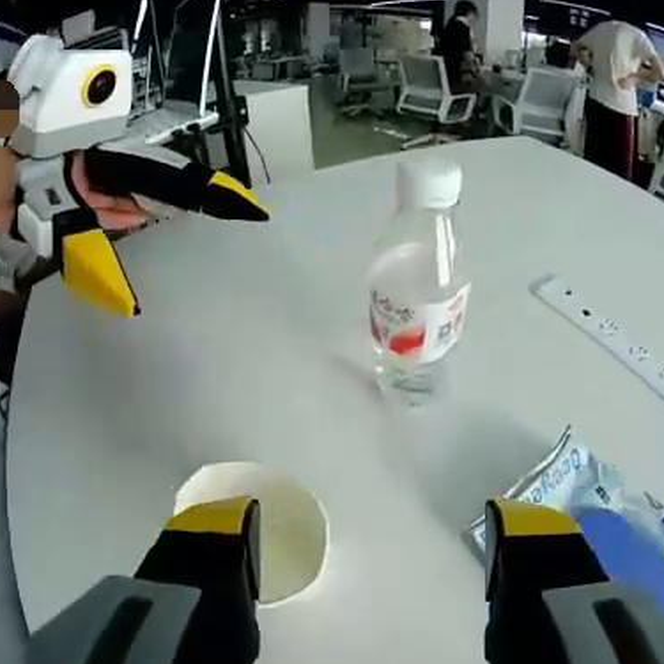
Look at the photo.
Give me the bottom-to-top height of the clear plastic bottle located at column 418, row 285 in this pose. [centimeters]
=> 17.5
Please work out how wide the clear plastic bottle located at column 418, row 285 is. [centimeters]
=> 5.5
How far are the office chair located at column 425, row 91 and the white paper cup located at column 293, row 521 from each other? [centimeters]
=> 319.7
